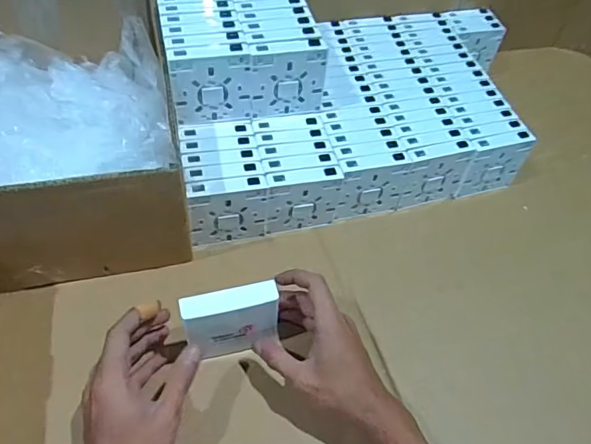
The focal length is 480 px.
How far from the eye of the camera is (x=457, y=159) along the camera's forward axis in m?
0.58

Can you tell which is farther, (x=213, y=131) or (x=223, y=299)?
(x=213, y=131)

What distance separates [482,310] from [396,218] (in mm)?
156

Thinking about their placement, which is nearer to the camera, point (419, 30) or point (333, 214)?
point (333, 214)

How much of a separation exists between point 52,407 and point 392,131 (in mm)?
465

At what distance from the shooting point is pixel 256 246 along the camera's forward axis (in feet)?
1.88

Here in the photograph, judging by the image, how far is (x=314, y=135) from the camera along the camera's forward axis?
569mm

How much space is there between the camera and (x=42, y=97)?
22.81 inches

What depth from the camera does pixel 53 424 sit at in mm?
425

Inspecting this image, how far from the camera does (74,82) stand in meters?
0.59

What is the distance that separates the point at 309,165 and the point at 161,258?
19.0 cm

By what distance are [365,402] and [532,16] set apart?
0.77 meters

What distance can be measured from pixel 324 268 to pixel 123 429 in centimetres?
27.5

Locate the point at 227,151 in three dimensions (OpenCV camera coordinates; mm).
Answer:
(-77, -78, 540)

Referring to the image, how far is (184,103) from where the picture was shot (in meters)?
0.53

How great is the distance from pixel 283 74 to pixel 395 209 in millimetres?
220

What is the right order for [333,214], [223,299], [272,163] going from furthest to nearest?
[333,214] → [272,163] → [223,299]

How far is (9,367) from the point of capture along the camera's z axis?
453 millimetres

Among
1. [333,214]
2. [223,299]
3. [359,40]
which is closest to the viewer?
[223,299]

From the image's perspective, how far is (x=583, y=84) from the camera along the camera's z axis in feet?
2.67

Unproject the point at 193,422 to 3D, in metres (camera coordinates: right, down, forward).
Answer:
(-0.092, 0.181, 0.433)

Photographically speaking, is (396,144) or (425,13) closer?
(396,144)

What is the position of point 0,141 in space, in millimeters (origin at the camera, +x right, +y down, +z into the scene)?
(-308, -85, 505)
